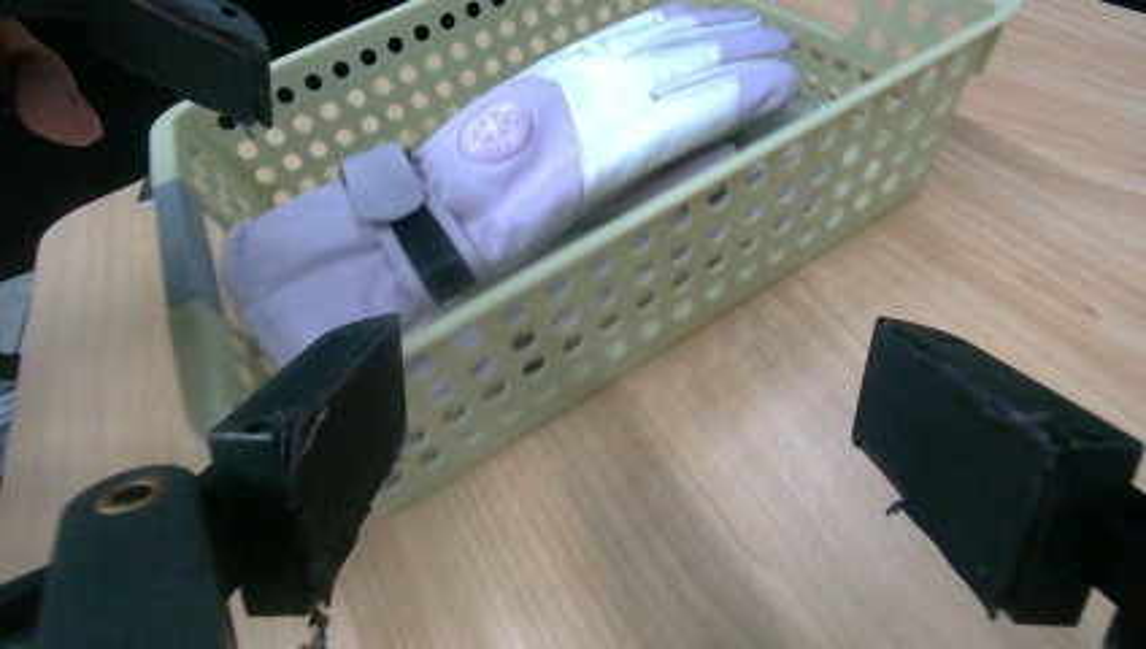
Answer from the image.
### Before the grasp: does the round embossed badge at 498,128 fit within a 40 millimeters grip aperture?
Yes.

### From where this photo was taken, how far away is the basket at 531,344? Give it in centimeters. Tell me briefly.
The distance from the camera to the basket at 531,344 is 18.3 centimeters.

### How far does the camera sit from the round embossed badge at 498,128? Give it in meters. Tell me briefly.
The camera is separated from the round embossed badge at 498,128 by 0.225 meters.

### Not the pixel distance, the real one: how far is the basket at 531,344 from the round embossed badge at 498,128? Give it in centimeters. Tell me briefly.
The basket at 531,344 and the round embossed badge at 498,128 are 9.3 centimeters apart.

